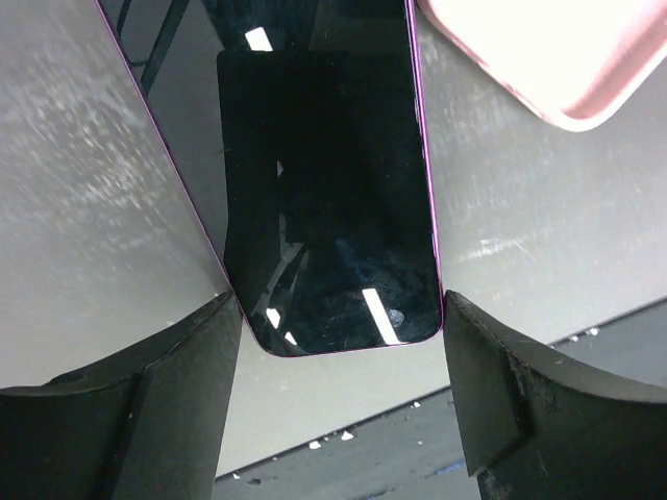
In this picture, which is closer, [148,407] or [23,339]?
[148,407]

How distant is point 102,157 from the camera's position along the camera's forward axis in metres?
0.12

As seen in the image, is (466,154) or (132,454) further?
(466,154)

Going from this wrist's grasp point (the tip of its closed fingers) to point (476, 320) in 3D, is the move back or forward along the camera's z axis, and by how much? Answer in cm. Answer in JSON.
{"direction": "back", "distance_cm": 3.7}

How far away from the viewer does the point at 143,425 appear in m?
0.07

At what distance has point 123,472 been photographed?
0.07 meters

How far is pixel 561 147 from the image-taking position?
0.14 m

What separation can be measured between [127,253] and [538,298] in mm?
166

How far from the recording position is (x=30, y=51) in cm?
10.1

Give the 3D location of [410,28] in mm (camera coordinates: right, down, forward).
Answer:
(18, -55, 100)

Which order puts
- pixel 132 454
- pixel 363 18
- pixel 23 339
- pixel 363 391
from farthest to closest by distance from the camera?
pixel 363 391 > pixel 23 339 > pixel 363 18 > pixel 132 454

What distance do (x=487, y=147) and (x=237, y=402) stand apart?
0.15 metres

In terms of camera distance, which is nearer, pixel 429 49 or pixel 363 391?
pixel 429 49

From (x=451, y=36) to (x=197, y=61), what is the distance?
0.226ft

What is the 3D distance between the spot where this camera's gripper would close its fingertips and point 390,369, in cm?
5.7

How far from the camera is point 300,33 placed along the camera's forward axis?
0.10 metres

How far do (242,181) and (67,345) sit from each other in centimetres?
9.6

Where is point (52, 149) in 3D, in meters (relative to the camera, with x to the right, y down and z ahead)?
(-0.081, -0.028, 0.113)

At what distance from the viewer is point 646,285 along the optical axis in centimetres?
18.8

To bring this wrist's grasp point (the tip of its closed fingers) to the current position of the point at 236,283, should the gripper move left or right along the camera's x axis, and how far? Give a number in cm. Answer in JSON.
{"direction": "left", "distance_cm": 3.6}

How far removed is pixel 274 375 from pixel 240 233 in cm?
7.7

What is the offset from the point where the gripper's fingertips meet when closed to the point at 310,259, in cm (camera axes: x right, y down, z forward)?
(-1.0, -1.6, -1.7)

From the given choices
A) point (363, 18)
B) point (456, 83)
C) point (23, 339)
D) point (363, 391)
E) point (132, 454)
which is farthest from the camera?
point (363, 391)

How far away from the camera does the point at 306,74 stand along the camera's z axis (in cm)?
10.4

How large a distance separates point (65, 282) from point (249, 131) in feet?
0.28

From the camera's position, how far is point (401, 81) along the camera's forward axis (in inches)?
4.16

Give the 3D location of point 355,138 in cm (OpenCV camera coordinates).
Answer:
(0.5, -3.1, 11.2)
